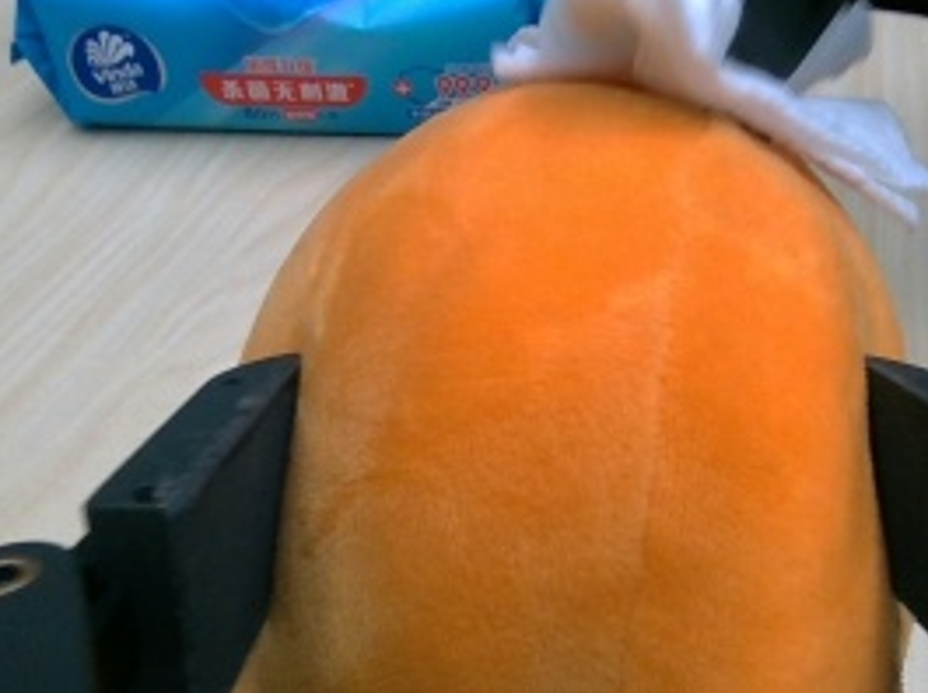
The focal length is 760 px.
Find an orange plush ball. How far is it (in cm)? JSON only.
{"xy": [576, 306], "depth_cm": 7.6}
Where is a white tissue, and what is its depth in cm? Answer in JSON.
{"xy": [639, 22], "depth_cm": 9.7}
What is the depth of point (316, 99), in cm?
28.5
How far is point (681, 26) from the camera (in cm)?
9.5
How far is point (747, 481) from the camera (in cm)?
7.2
